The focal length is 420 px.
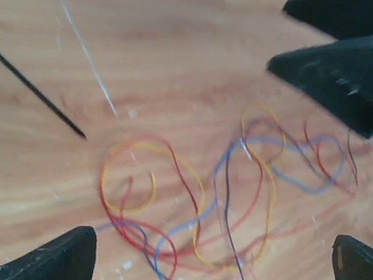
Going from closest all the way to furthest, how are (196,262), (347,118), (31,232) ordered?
1. (347,118)
2. (31,232)
3. (196,262)

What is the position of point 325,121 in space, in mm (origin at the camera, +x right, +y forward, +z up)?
(222, 655, 29)

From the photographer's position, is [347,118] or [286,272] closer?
[347,118]

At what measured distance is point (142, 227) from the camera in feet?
1.260

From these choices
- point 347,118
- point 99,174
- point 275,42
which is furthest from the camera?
point 275,42

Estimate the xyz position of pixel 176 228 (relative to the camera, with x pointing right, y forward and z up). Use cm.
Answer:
(-1.0, 40.6, -8.8)

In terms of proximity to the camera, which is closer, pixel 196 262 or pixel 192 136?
pixel 196 262

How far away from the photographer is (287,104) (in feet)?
1.987

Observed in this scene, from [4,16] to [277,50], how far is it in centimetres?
39.3

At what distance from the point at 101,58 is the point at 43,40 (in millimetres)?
56

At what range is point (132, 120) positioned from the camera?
16.80 inches

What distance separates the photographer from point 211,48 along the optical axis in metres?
0.545

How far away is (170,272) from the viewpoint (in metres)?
0.382

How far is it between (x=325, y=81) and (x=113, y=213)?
8.51 inches

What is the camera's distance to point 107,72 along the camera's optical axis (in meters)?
0.430

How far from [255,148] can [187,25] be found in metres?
0.176

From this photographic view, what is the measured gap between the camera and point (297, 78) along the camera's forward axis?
0.264 meters

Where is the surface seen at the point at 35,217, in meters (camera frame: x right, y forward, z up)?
(-0.120, 0.332, -0.061)

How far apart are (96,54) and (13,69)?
88 mm

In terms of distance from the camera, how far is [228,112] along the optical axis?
52.0 cm

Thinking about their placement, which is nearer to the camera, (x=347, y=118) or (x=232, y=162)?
(x=347, y=118)

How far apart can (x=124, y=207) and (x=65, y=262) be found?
0.263 m

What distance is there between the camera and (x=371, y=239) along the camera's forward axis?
0.616 metres
